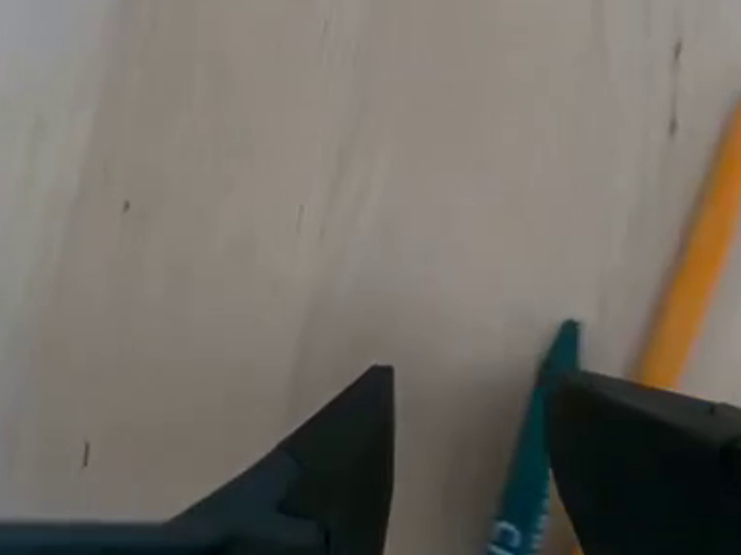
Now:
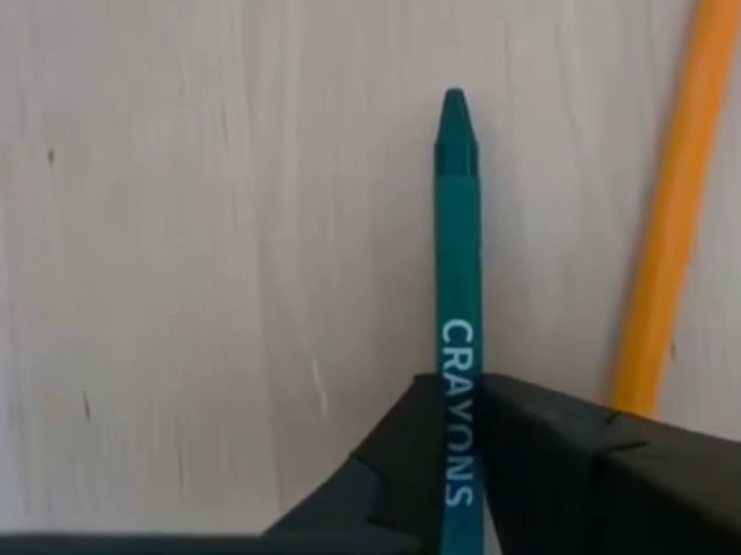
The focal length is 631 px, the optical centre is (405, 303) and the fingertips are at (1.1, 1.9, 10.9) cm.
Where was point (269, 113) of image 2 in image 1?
[342, 227]
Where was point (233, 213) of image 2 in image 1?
[285, 304]
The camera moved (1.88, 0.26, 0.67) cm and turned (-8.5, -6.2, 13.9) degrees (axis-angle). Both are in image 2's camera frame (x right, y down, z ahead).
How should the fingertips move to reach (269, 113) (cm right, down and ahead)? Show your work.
Match in image 1: (342, 227)
Lens distortion: small
Corrected for the turn = (342, 227) rotated by (8.5, 6.2, -13.9) degrees = (381, 141)
Shift in x = 381 - 269 = 112 px
Pixels from centre = 381 - 405 = -24 px
Depth = (focal length · move right - pixels from centre · move ahead) / shift = (631 · 1.88 - (-24) · 0.67) / 112 = (1186.28 - (-16.08)) / 112 = 1202.36 / 112 = 10.7 cm
Right of the camera = (x - centre x) · depth / focal length = (269 - 405) · 10.7 / 631 = -2.3 cm
Down from the camera = (y - centre y) · depth / focal length = (113 - 303) · 10.7 / 631 = -3.2 cm
Offset = (right, down, depth) - fingertips = (-2.3, -3.2, 10.7) - (1.1, 1.9, 10.9) = (-3.4, -5.1, -0.2) cm
If I closed now, would that point be between the fingertips? no
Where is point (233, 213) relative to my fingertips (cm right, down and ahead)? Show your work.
Match in image 1: (285, 304)
Lens distortion: small
Corrected for the turn = (285, 304) rotated by (8.5, 6.2, -13.9) degrees = (346, 232)
Shift in x = 346 - 233 = 113 px
Pixels from centre = 346 - 405 = -59 px
Depth = (focal length · move right - pixels from centre · move ahead) / shift = (631 · 1.88 - (-59) · 0.67) / 113 = (1186.28 - (-39.53)) / 113 = 1225.81 / 113 = 10.8 cm
Right of the camera = (x - centre x) · depth / focal length = (233 - 405) · 10.8 / 631 = -2.9 cm
Down from the camera = (y - centre y) · depth / focal length = (213 - 303) · 10.8 / 631 = -1.5 cm
Offset = (right, down, depth) - fingertips = (-2.9, -1.5, 10.8) - (1.1, 1.9, 10.9) = (-4.0, -3.4, -0.1) cm
If I closed now, would that point be between the fingertips? no
